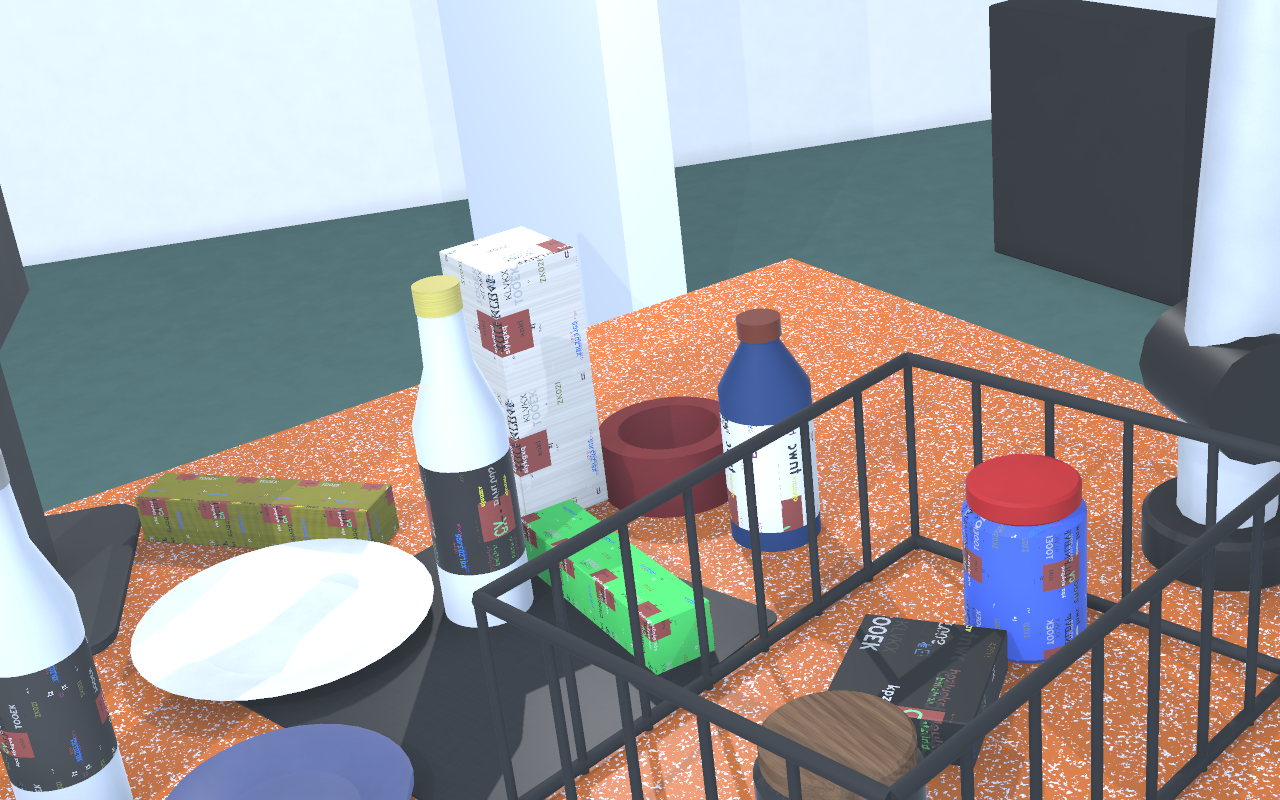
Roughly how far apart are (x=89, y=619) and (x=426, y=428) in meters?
0.297

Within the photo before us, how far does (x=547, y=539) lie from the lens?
1120 mm

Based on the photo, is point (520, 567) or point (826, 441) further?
point (826, 441)

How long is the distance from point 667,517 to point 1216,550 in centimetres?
38.2

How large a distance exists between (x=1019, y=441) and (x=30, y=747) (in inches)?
28.76

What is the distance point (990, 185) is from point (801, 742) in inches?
129.64

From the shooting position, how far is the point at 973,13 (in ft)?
14.114

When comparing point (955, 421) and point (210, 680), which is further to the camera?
point (955, 421)

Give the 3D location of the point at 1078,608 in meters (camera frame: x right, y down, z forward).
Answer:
(0.259, 0.123, 0.982)

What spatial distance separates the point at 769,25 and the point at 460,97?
1.368 m

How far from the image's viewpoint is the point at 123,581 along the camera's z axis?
3.917 feet

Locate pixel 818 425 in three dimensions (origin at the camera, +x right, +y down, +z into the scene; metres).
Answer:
(0.142, 0.020, 1.324)

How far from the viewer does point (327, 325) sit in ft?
11.637

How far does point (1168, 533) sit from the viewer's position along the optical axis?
105.1 cm

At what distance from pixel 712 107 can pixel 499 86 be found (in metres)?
1.423

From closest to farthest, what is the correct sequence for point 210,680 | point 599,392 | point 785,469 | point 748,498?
point 748,498
point 210,680
point 785,469
point 599,392

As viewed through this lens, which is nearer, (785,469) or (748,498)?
(748,498)

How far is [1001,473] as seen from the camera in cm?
98.3

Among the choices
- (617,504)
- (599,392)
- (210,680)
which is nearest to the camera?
(210,680)

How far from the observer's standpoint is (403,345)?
339.2 cm

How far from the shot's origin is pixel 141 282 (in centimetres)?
395.1

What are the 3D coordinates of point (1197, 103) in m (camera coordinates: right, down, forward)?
(0.998, -0.531, 2.979)

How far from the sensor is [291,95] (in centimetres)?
411.0
